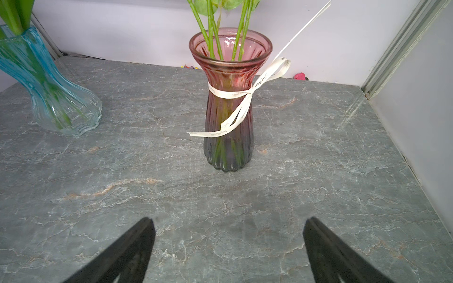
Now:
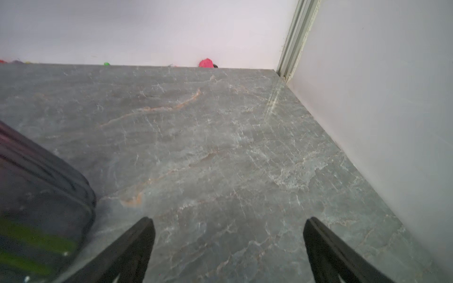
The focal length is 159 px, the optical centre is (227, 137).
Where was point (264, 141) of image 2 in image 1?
[339, 141]
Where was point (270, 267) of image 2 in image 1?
[331, 200]
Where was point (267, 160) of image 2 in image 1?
[339, 152]
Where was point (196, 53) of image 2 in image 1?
[294, 68]
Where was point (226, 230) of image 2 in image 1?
[309, 178]
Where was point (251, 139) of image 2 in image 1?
[329, 137]
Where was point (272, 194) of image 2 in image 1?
[339, 171]
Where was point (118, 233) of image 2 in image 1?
[258, 162]
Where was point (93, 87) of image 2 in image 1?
hidden
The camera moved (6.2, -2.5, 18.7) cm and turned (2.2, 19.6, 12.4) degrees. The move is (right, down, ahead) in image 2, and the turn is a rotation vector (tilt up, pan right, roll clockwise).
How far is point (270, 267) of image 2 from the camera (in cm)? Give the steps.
In image 1: (331, 200)
Lens distortion: small, but non-square pixels can throw off triangulation
Depth by eye ≈ 14.5 cm
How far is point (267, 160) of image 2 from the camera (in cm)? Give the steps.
In image 1: (339, 152)
Lens distortion: small
With the camera's turn undone = (339, 152) rotated by (-2.2, -19.6, -12.4) degrees = (273, 140)
Shift in y = 140 - 160 = -20 px
Pixels from centre = 140 - 137 = 3 px
Depth = (focal length · move down - pixels from centre · move ahead) / shift = (159 · (-2.5) - 3 · 18.7) / (-20) = (-397.5 - 56.1) / (-20) = -453.6 / (-20) = 22.7 cm
